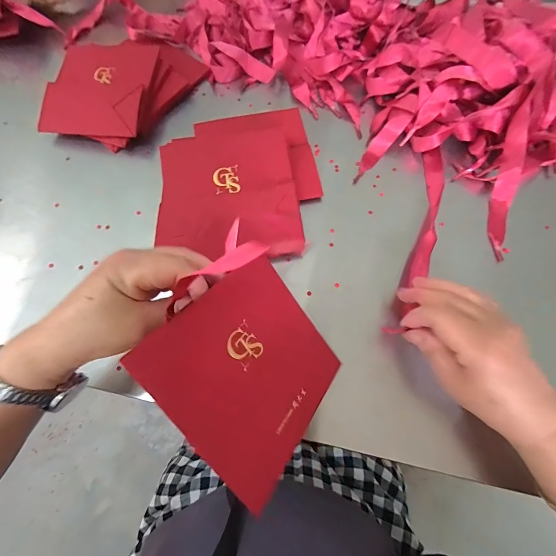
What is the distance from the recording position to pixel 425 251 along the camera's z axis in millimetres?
312

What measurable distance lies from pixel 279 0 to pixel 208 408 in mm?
530

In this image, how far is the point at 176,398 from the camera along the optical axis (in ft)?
0.640

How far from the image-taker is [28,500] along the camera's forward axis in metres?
0.967

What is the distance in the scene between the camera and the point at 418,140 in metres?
0.359

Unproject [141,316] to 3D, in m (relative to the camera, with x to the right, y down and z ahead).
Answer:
(-0.093, 0.026, 0.197)

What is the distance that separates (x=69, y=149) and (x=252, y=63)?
0.926 feet

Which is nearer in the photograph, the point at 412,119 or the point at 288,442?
the point at 288,442

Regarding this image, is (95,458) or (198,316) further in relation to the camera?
(95,458)

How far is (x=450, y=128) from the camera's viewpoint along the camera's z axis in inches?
13.45

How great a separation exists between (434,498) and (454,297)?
1195mm

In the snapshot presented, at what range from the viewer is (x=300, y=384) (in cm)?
25.1

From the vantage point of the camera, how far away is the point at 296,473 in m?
0.347

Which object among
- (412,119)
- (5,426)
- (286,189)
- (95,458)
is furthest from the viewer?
(95,458)

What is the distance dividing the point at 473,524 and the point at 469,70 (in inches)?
51.42

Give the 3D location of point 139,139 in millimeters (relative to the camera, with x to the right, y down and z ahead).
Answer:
(-185, -185, 385)

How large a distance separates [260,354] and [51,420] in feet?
3.838

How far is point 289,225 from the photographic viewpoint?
11.82 inches

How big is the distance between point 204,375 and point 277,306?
0.085 m

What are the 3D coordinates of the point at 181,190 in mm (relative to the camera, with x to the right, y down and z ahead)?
(-105, -96, 316)

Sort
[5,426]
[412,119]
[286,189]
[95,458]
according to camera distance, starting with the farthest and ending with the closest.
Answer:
[95,458] → [412,119] → [286,189] → [5,426]

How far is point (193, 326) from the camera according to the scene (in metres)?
0.204

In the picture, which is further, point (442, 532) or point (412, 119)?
point (442, 532)
